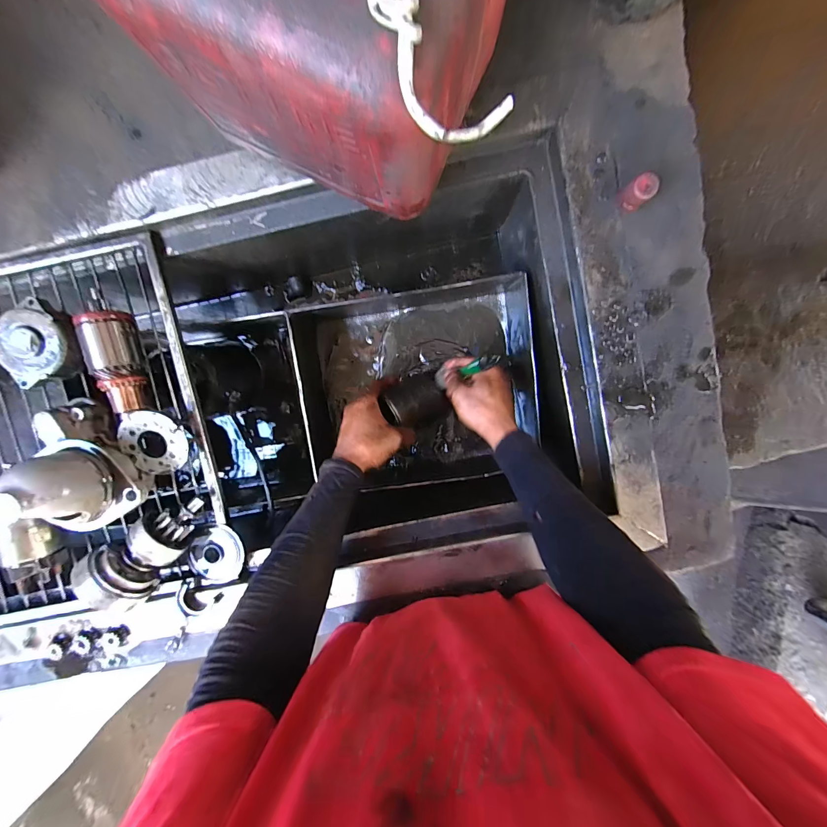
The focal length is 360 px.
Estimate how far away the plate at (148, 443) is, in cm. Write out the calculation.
Edges: (118, 443), (189, 443)
True size: about 8.3 cm
Apparent size = 189 - 118 = 71 px
Depth = focal length * true size / apparent size = 360 * 8.3 / 71 = 42.1 cm
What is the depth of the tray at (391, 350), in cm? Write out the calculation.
Edges: (303, 398), (536, 364)
True size: about 35.9 cm
Apparent size = sqrt((536 - 303)^2 + (398 - 364)^2) = 235 px
Depth = focal length * true size / apparent size = 360 * 35.9 / 235 = 55.0 cm
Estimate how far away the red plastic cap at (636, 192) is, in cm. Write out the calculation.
Edges: (621, 208), (658, 175)
True size: about 4.9 cm
Apparent size = sqrt((658 - 621)^2 + (208 - 175)^2) = 50 px
Depth = focal length * true size / apparent size = 360 * 4.9 / 50 = 35.3 cm
